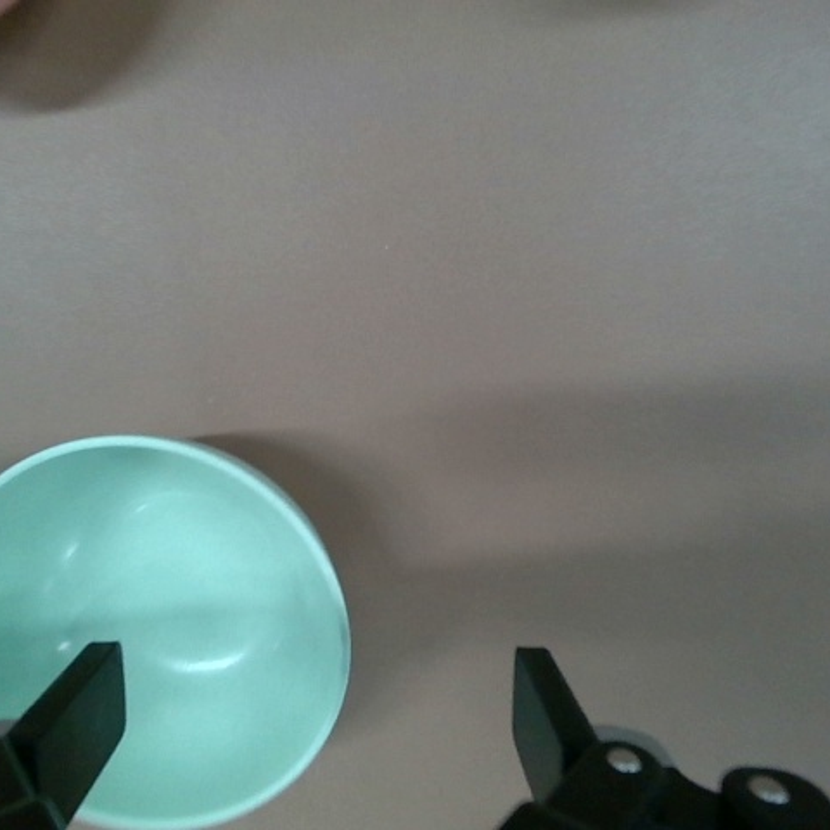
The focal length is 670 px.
- Looking at the image, is the green bowl at (154, 545) situated on the gripper's left or right? Format: JSON
- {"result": "left"}
- Determine if the end effector, advanced 5 centimeters along its pointing direction, would still be short of the green bowl at (154, 545). Format: JSON
- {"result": true}
